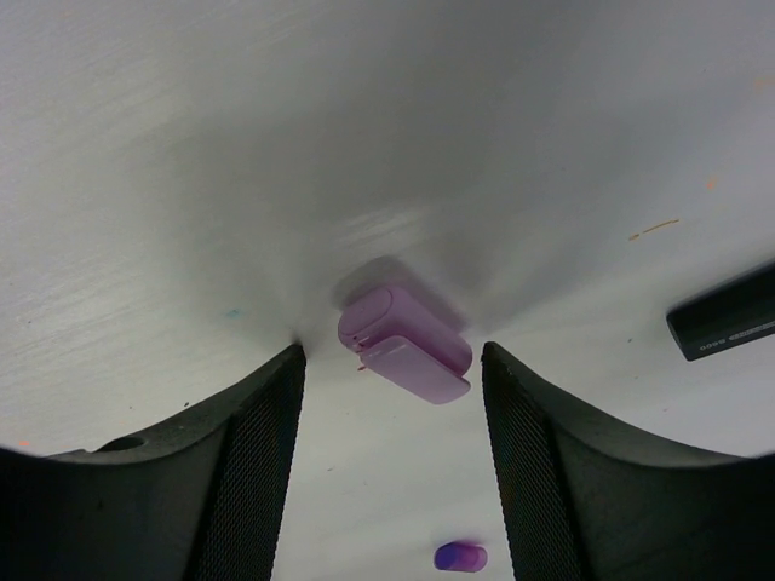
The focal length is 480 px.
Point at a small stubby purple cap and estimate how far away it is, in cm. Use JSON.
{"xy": [464, 557], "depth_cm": 33.7}
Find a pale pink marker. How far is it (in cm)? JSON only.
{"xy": [396, 335], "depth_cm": 12.5}
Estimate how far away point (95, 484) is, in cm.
4.7
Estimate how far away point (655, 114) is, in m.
0.101
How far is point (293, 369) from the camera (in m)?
0.132
